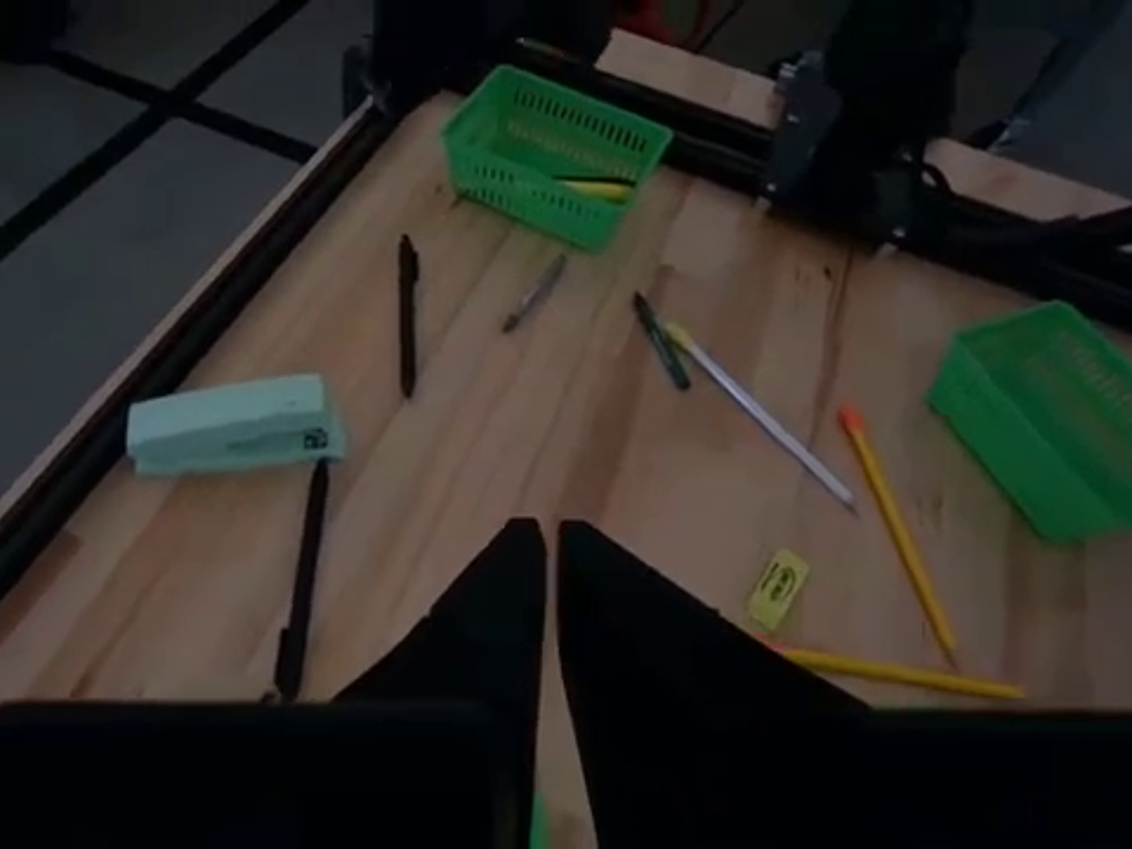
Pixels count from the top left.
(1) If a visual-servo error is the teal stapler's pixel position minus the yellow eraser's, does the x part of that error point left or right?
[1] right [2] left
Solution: [2] left
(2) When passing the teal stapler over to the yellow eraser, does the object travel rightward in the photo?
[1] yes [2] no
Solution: [1] yes
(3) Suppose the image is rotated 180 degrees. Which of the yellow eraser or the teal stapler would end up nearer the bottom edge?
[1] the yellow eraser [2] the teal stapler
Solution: [2] the teal stapler
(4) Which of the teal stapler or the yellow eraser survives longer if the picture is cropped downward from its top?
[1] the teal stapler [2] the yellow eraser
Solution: [2] the yellow eraser
